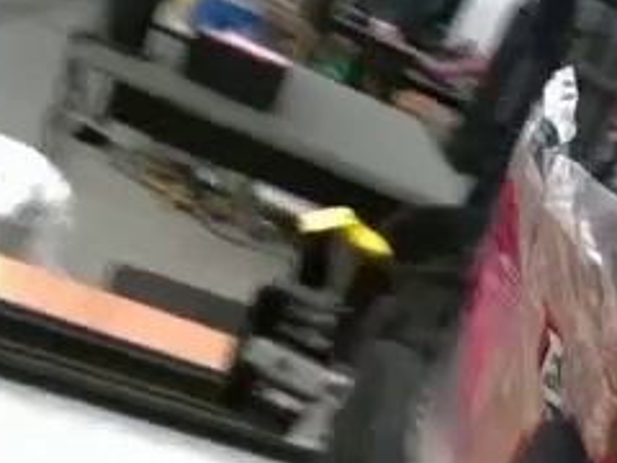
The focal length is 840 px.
Prompt: Identify whichever of the point at [219, 379] and the point at [91, 39] lies farther from the camera. Use a full sentence.
Response: Given the point at [219, 379] and the point at [91, 39], the farther one from the lens is the point at [91, 39].

Prompt: Identify whichever of the point at [75, 374] and the point at [263, 60] lies farther from the camera. Use a full sentence.
Response: Given the point at [75, 374] and the point at [263, 60], the farther one from the lens is the point at [263, 60].

Prompt: Identify whichever of the point at [163, 461] and the point at [245, 106] lies farther from the camera. Use a full sentence.
Response: Given the point at [163, 461] and the point at [245, 106], the farther one from the lens is the point at [245, 106].

Prompt: Quick one: depth of the point at [178, 142]? I need it in m. No need to be exact. Use a full sentence.
Response: From the lens, the point at [178, 142] is about 0.96 metres away.

Prompt: Distance, the point at [91, 39] to the point at [163, 461]? I need it in m. No need to be exact. Use a full sentence.
Response: Measured in 3D, the distance from the point at [91, 39] to the point at [163, 461] is 0.56 metres.

Prompt: How far apart, point to point, are the point at [263, 60] and the point at [245, 106]? I need it in m. No need to be exact. Use a full sentence.
Response: A straight line from the point at [263, 60] to the point at [245, 106] would be 0.05 metres long.

